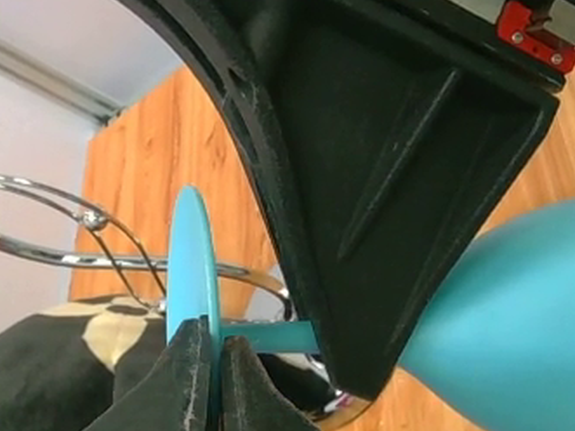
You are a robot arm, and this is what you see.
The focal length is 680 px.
Operator: Check whether the distance from the camera to the surface at (242, 98) is below 5.8 centimetres. (Y/N)
Robot: N.
Operator: Tell me how far it is between the surface at (374, 138) and the surface at (157, 353). Round it.
Robot: 32 centimetres.
Operator: If you measured straight from the surface at (242, 98) to the surface at (120, 160) with a ruler, what would you get? Round it.
Robot: 74 centimetres.
